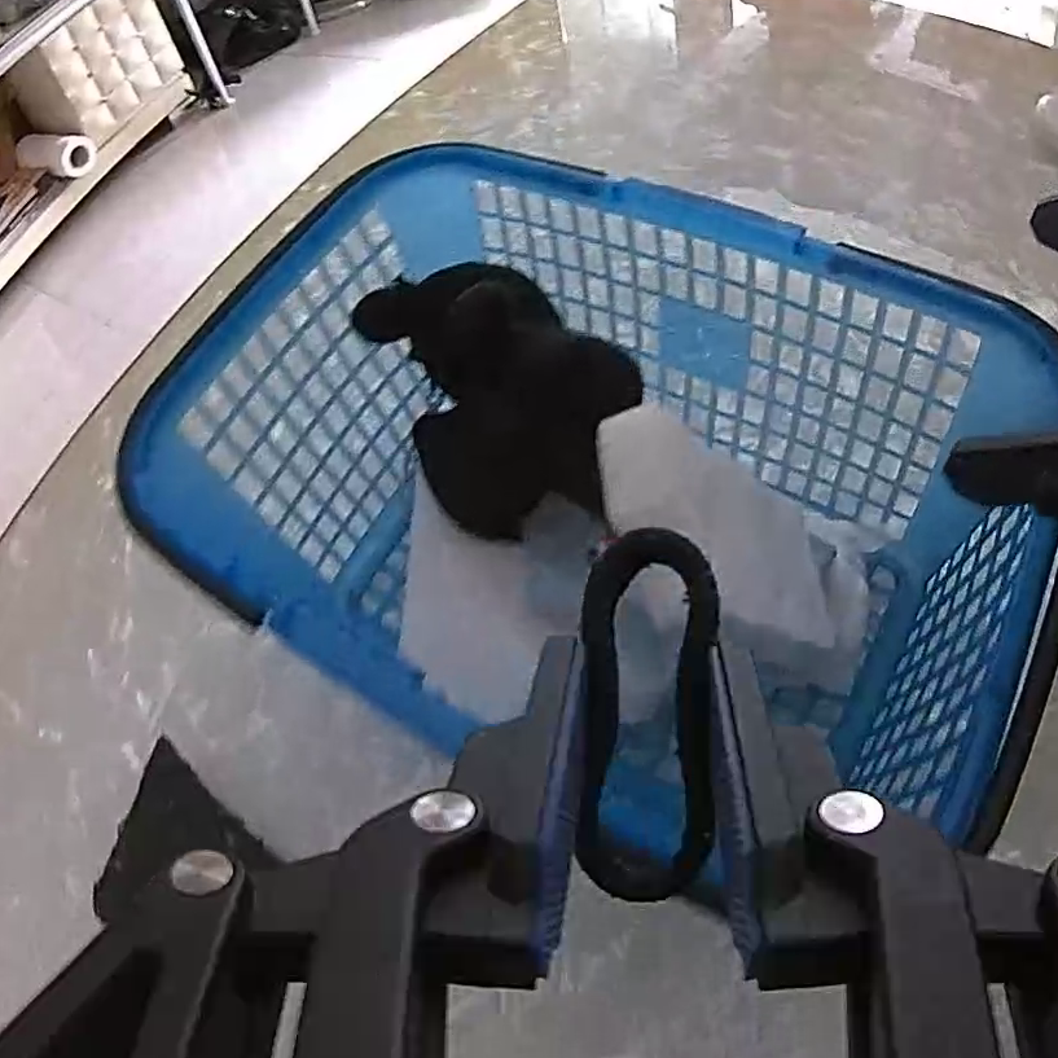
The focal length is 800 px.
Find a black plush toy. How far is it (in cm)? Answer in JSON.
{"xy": [532, 387], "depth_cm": 22.5}
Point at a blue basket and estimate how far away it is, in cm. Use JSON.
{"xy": [834, 371], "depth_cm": 24.3}
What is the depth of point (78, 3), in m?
0.983
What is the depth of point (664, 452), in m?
0.197
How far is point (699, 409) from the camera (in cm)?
28.8
